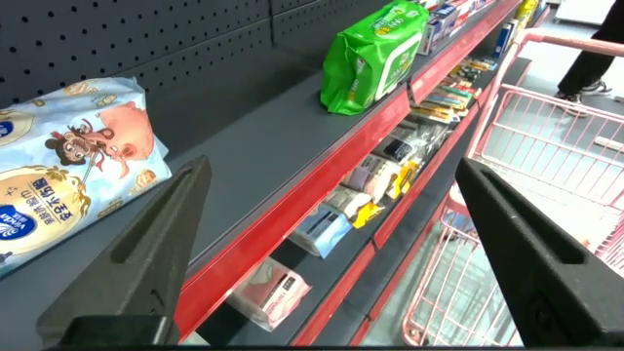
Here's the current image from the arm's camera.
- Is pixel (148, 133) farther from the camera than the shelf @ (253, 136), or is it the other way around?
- the shelf @ (253, 136)
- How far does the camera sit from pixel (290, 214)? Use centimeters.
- 35.5cm
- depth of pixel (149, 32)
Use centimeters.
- 48.2cm
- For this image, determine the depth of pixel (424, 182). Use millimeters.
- 1012mm
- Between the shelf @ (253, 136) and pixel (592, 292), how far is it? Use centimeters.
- 38.8cm
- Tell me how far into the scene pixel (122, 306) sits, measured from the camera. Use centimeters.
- 6.8cm
